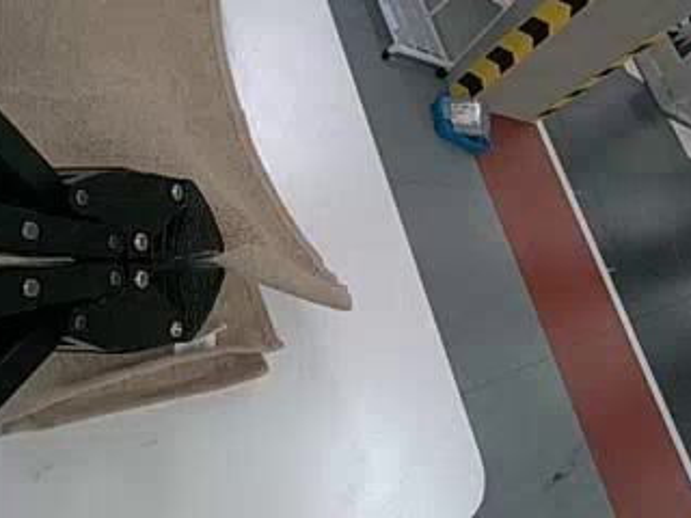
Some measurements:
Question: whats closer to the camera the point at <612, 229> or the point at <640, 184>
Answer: The point at <612, 229>

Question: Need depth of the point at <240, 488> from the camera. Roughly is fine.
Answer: Approx. 0.3 meters

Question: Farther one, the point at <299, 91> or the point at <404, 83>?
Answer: The point at <404, 83>

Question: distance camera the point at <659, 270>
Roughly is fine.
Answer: Approx. 3.2 meters

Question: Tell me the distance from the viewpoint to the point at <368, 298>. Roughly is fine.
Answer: Approx. 0.4 meters

